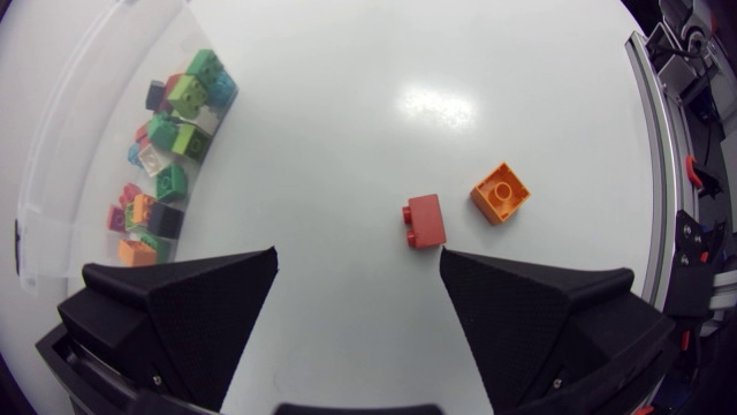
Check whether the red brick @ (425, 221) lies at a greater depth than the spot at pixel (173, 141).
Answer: No.
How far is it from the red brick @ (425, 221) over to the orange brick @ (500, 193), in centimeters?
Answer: 6.4 cm.
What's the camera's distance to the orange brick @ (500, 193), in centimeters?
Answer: 16.8 cm.
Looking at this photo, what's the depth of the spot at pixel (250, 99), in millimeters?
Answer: 254 mm.
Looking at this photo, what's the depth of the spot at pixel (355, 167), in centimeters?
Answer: 20.9 cm.
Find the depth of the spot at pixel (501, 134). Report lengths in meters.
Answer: 0.193 m.
